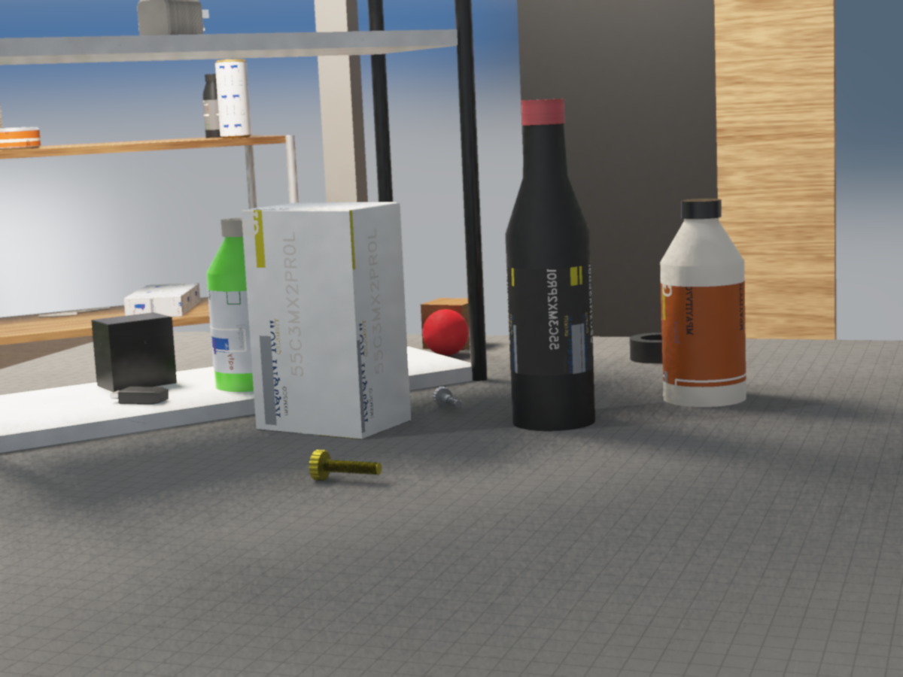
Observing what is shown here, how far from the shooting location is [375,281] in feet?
3.415

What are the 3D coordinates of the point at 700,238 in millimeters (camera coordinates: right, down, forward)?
(184, -74, 1083)

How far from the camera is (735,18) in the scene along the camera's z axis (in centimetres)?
303.2

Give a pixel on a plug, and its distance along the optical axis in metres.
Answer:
(171, 17), 1.127 metres

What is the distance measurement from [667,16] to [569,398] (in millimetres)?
2362

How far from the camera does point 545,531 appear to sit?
798mm

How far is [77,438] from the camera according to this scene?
1074 millimetres

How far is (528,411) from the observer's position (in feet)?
3.411

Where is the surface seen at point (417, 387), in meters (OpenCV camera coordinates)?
(-0.028, 0.040, 1.209)

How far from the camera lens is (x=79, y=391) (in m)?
1.200

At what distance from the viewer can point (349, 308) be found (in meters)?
1.023

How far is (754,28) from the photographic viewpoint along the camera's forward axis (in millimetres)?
3022

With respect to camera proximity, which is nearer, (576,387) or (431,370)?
(576,387)

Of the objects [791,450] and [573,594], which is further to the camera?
[791,450]

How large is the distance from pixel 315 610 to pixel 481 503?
190 millimetres

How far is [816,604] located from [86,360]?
36.45 inches

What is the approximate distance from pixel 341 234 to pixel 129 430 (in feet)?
0.751

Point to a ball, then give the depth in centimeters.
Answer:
[445,332], 133.7 centimeters

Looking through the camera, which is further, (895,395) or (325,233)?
(895,395)
